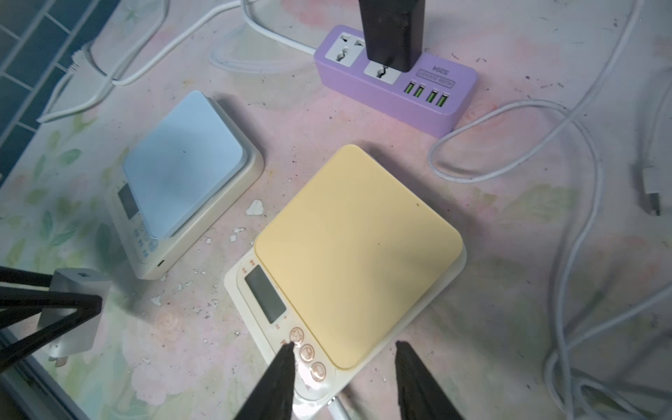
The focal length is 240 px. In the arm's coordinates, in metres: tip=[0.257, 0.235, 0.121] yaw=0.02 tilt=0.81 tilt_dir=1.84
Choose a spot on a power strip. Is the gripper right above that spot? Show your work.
Power strip: pixel (425, 97)
Where the gripper would land: (368, 330)
Error right in the image ~ 0.057 m
Error up in the image ~ 0.177 m
Image right, in the arm's axes = (cos(yaw), sin(yaw)) = (cos(0.02), sin(0.02)) = (1.000, 0.020)
Image up, in the arm's axes = (-sin(yaw), cos(yaw)) = (-0.020, 1.000)
Move = error right * image right + error up * image up = 0.057 * (1.000, 0.020) + 0.177 * (-0.020, 1.000) = (0.053, 0.178) m
New position = tip + move = (0.257, 0.235) + (0.053, 0.178) = (0.310, 0.413) m
Distance to move = sqrt(0.053**2 + 0.178**2) = 0.186 m
Lined up (within 0.02 m)? 0.186 >= 0.02, so no
